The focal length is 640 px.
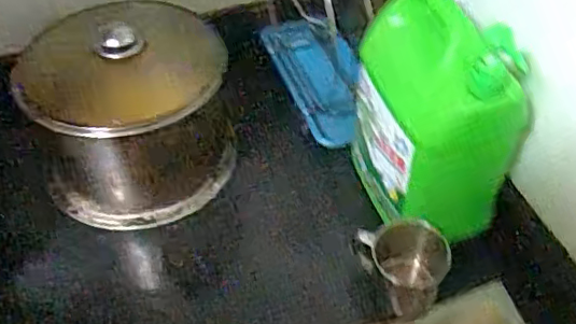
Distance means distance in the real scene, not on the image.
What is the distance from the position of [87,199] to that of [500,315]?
1.645 ft

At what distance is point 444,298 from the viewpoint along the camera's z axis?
0.748m

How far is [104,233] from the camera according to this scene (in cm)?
81.2

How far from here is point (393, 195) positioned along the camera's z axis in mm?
715

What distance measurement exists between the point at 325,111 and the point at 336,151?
62 millimetres

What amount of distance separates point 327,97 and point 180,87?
0.240 metres

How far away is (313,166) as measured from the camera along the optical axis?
2.813 ft

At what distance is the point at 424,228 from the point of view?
71.8 centimetres

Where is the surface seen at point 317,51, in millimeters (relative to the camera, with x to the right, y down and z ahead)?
(42, -158, 907)

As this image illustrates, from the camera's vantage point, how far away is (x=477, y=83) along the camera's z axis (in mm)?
589

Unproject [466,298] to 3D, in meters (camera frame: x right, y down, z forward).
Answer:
(0.209, 0.159, 0.737)

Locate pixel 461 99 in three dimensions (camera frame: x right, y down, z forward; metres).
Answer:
(0.168, -0.061, 0.607)

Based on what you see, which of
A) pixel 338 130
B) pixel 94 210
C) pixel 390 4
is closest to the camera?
pixel 390 4

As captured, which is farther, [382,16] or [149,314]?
[149,314]

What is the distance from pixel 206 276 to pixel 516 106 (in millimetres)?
459

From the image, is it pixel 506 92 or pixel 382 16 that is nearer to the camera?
pixel 506 92

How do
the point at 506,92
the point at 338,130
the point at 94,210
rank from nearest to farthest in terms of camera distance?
the point at 506,92 → the point at 94,210 → the point at 338,130

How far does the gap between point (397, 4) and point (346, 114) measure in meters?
0.236

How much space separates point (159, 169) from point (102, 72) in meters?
0.125

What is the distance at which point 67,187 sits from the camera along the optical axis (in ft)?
2.564

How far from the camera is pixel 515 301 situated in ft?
2.361

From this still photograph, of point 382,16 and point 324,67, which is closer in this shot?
point 382,16

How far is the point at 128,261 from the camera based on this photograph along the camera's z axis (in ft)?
2.726
